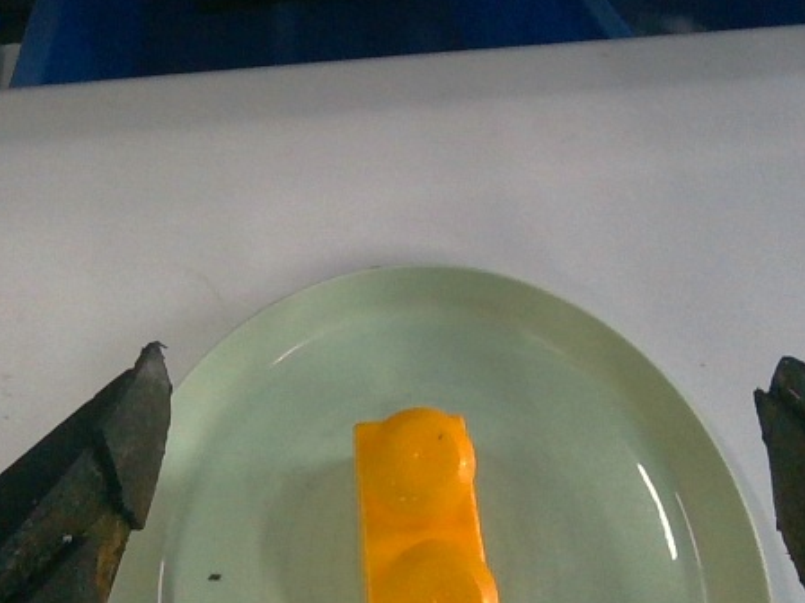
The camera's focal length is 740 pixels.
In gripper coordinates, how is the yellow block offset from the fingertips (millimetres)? 3 left / 75 down / 35 forward
